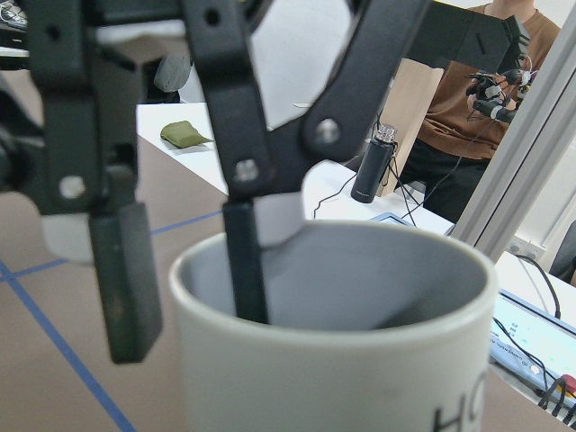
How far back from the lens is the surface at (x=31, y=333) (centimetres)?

Approx. 44.6 centimetres.

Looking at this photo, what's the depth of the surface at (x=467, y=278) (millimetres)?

Approx. 122 millimetres.

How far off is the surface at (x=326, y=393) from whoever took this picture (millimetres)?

Approx. 87 millimetres.

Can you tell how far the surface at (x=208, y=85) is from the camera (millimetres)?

Approx. 109 millimetres.

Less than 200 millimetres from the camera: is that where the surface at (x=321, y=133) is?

Yep.

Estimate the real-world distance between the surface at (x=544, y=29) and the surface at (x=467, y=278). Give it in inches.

Approx. 65.2 inches.

